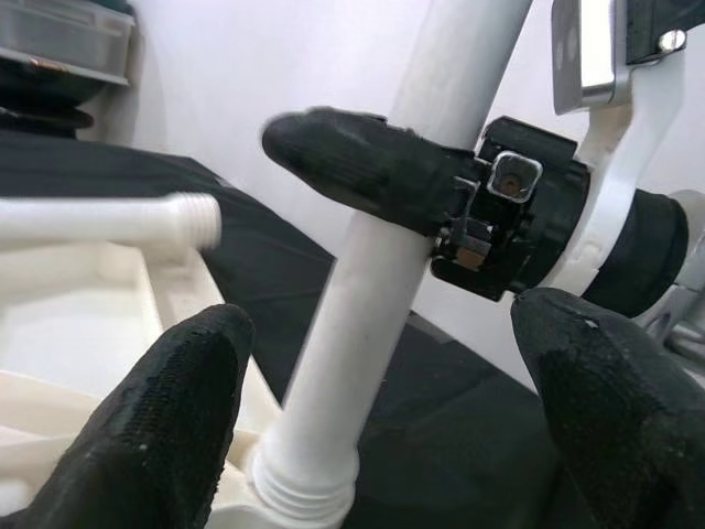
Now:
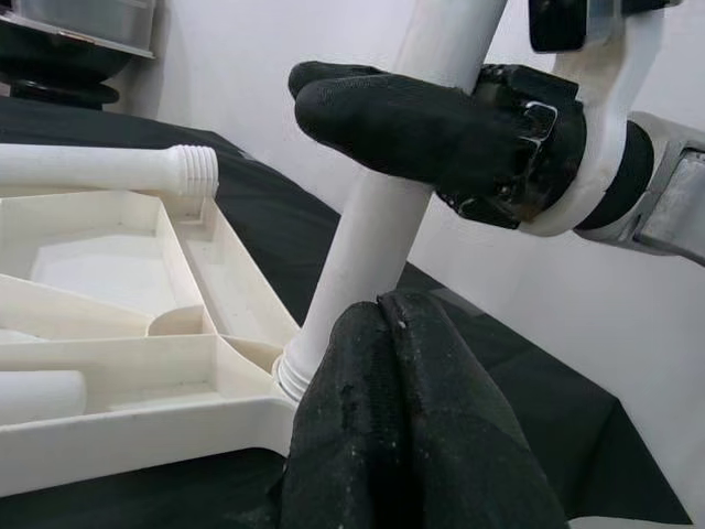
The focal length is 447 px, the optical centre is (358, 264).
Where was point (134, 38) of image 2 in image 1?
[109, 65]
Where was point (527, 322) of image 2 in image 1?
[494, 348]
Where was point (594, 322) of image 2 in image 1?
hidden
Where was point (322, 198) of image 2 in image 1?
[297, 226]
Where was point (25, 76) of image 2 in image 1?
out of view
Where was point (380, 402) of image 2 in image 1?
on the gripper
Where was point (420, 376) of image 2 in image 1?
on the gripper
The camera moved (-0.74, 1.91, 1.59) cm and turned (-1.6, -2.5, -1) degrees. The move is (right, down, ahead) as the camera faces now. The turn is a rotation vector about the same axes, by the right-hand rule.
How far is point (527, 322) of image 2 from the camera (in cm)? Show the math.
Same point in image 1: (494, 348)
Lens distortion: small
Without the rotation = (494, 348) rotated by (1.6, 2.5, 1) degrees = (513, 339)
Parallax in y = 339 - 322 = 17 px
Pixels from centre = 339 - 264 = 75 px
Depth = (focal length · move down - pixels from centre · move ahead) / parallax = (447 · 1.91 - 75 · 1.59) / 17 = (853.77 - 119.25) / 17 = 734.52 / 17 = 43.2 cm
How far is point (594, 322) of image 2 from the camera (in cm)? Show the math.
Same point in image 1: hidden, so can't triangulate
Depth ≈ 39.7 cm
